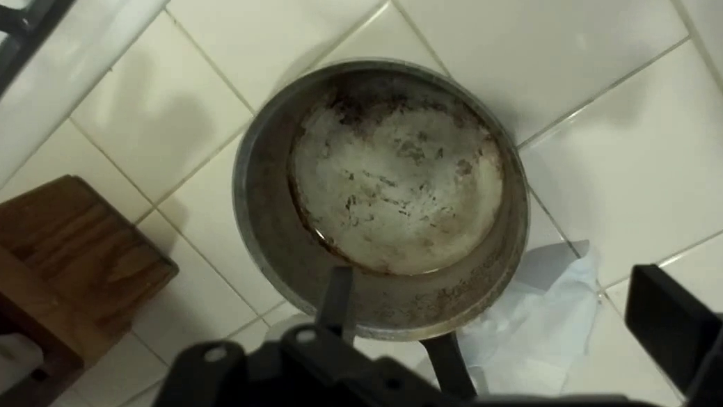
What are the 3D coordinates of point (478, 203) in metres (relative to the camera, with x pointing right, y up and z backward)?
(0.073, 0.000, -0.314)

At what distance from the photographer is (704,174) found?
278 mm

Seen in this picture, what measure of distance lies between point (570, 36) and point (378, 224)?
15.8 centimetres

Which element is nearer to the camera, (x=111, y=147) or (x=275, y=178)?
(x=275, y=178)

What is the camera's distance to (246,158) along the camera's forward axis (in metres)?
0.281

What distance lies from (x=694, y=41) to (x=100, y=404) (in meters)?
0.539

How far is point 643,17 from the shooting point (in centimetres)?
25.6

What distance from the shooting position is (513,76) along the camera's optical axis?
11.13 inches

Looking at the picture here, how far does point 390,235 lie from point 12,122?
0.913ft

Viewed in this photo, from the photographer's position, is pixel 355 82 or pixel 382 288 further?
pixel 382 288

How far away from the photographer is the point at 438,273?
335 millimetres

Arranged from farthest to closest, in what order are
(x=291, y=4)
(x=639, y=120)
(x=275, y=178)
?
(x=275, y=178) > (x=291, y=4) > (x=639, y=120)

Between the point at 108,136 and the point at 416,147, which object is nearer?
the point at 416,147

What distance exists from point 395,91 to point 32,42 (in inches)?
9.43

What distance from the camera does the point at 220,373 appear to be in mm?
102

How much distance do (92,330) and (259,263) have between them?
107mm

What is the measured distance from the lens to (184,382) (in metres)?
0.101

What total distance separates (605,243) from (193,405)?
281mm

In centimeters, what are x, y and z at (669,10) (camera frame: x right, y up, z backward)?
(15.6, 9.8, -25.2)

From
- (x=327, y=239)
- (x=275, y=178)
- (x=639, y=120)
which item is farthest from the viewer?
(x=327, y=239)

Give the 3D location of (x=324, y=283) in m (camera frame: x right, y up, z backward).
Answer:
(-0.023, -0.051, -0.326)

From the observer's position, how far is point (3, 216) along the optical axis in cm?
31.7

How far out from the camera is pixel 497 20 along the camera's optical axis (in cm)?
27.4
